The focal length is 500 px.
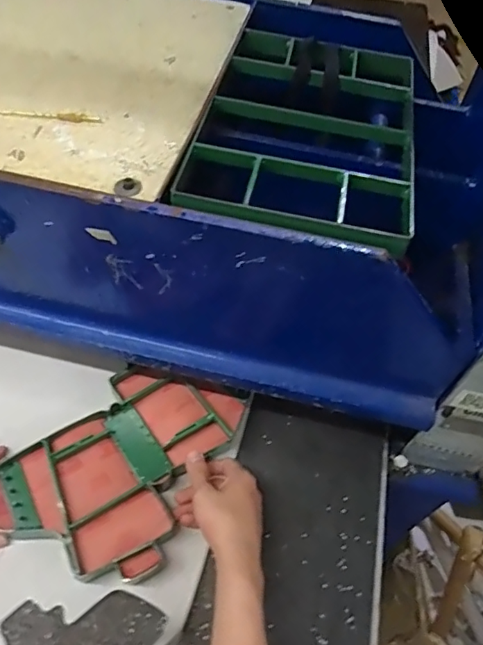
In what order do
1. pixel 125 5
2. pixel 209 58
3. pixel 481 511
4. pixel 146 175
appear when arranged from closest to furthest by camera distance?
pixel 146 175 → pixel 209 58 → pixel 125 5 → pixel 481 511

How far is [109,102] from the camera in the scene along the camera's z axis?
0.523 metres

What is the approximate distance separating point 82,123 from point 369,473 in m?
0.516

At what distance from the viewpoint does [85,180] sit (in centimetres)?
44.8

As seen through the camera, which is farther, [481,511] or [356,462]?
[481,511]

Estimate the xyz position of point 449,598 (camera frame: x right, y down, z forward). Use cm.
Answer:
(46.5, 61.8, 112.0)

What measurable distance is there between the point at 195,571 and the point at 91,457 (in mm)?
170

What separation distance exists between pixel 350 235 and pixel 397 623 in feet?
2.831

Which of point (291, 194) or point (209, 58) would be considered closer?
point (291, 194)

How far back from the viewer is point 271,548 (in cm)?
56.2

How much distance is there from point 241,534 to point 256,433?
0.171 metres

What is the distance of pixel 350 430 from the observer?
665 mm

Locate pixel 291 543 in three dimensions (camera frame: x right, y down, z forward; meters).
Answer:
(0.056, 0.250, 0.565)

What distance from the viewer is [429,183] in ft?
1.650

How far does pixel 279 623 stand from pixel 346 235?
1.318 ft

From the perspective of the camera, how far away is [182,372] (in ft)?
1.871

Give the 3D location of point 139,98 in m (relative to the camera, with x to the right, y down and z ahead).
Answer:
(-0.108, -0.236, 0.528)

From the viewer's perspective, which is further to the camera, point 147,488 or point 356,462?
point 356,462

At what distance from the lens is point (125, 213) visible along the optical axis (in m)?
0.422

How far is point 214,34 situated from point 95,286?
35.6 centimetres

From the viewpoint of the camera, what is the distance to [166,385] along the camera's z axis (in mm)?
630

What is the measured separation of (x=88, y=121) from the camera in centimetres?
49.1

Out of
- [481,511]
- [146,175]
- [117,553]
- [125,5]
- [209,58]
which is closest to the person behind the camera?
[146,175]
